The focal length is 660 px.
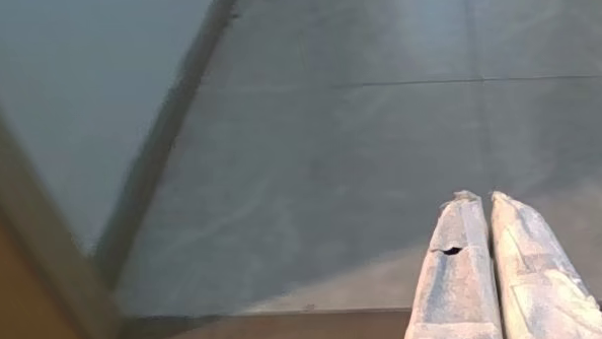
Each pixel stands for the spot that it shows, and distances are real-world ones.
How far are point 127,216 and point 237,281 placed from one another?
218mm

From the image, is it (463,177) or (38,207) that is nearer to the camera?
(38,207)

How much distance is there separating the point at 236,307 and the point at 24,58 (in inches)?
16.34

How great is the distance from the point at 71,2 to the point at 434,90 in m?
0.664

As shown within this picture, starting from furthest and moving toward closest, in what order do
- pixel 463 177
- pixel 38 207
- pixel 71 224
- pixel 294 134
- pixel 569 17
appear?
pixel 569 17 > pixel 294 134 > pixel 463 177 > pixel 71 224 > pixel 38 207

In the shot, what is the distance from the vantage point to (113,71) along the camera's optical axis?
3.723 feet

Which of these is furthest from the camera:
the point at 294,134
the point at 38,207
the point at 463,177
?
the point at 294,134

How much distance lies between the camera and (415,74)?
1.404 m

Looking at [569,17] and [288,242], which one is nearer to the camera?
[288,242]

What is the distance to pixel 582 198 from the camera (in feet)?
3.396

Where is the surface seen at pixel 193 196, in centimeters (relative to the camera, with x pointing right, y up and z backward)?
(-17.8, -4.9, -119.6)

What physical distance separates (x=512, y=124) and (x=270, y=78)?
0.526 m

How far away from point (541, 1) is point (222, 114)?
0.817m

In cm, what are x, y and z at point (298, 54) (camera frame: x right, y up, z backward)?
(0.3, 25.0, -152.8)

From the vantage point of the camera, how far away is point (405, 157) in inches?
46.77

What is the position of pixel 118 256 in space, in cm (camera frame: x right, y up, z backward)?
(-27.2, -13.5, -107.0)

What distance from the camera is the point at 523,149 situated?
1158 millimetres

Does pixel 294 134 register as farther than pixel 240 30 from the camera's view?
No

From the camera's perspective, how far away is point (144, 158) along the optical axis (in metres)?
1.206

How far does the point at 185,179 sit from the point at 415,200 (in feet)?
1.350

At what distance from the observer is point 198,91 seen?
145.8 cm

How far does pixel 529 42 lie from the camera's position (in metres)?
1.441

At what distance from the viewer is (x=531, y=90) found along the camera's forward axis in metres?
1.298
